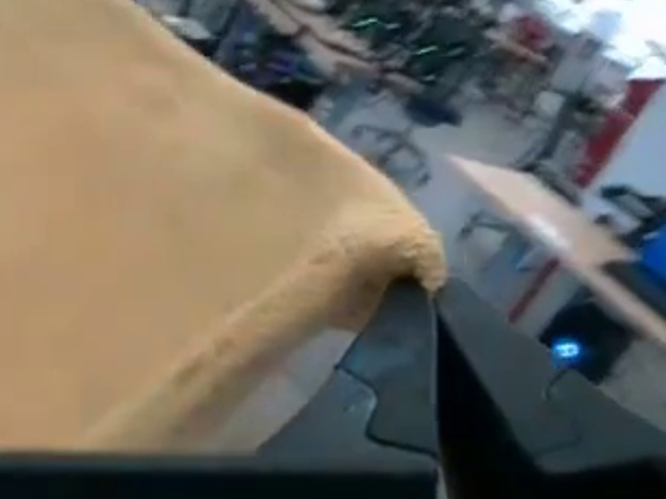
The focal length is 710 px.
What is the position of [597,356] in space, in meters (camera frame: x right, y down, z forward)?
(1.056, 0.424, 2.788)

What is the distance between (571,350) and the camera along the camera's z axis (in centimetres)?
277.1

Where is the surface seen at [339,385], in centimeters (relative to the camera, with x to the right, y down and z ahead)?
(0.1, 1.4, 7.2)

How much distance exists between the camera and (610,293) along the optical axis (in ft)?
6.974

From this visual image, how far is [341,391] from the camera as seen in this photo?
71 mm

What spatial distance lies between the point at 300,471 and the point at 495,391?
0.132 feet

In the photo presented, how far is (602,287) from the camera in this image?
2.138m

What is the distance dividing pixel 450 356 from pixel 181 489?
53 millimetres

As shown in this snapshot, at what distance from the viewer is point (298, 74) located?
3393 millimetres

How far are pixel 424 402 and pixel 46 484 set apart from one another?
0.134 ft

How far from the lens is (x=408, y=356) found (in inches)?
3.09

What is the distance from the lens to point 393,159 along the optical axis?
14.503 feet

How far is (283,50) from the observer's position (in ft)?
11.120

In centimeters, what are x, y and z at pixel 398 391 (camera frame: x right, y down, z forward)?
(0.7, 1.4, 7.1)

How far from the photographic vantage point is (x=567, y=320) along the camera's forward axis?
2.829 meters
